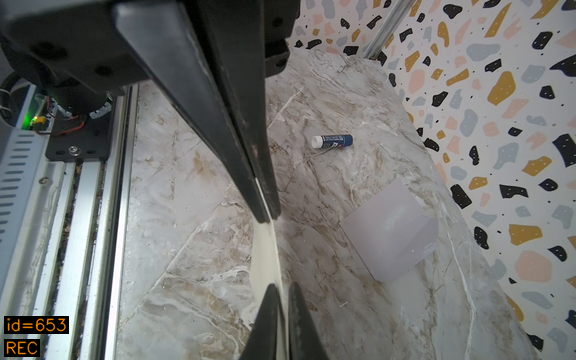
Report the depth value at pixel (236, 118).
~72 millimeters

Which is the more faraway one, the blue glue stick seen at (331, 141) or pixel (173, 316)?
The blue glue stick seen at (331, 141)

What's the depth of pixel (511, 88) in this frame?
~433 millimeters

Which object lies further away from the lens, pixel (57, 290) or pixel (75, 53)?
Pixel (57, 290)

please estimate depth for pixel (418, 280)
~389 millimeters

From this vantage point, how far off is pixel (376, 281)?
~363 millimeters

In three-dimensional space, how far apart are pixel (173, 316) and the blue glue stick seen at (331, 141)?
~392 millimeters

